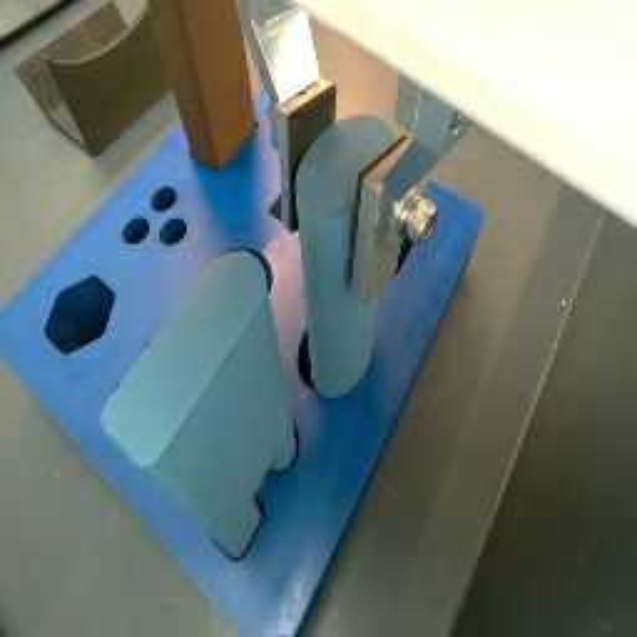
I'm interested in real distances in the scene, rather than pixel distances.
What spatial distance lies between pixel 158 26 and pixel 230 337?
196 millimetres

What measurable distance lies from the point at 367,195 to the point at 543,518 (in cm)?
15.4

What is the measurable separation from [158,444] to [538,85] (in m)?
0.095

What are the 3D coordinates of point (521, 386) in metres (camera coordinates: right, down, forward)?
(0.139, 0.033, 0.256)

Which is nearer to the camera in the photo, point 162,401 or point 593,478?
point 162,401

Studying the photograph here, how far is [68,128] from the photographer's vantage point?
38.9 cm

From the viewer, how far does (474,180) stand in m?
0.336

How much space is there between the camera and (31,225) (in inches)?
13.54

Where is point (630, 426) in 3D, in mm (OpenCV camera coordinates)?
(138, 34, 167)

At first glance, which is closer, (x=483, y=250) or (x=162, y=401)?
(x=162, y=401)

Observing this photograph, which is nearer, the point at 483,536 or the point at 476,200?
the point at 483,536

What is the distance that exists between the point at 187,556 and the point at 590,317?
25.9cm

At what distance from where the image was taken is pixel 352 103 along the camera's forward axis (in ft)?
1.281

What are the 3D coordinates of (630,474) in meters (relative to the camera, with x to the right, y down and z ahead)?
(0.127, 0.046, 0.153)

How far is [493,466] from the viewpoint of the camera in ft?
0.772

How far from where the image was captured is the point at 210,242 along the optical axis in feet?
0.839

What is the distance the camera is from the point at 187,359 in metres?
0.103

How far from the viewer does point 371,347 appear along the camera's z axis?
208mm

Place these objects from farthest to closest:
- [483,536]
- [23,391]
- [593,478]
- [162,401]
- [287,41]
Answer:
[23,391]
[483,536]
[593,478]
[287,41]
[162,401]

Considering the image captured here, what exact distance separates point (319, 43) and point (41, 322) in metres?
0.358

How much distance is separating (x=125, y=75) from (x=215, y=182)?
17.7 centimetres

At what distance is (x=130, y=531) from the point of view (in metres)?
0.231

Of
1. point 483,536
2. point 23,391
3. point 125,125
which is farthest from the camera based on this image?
point 125,125
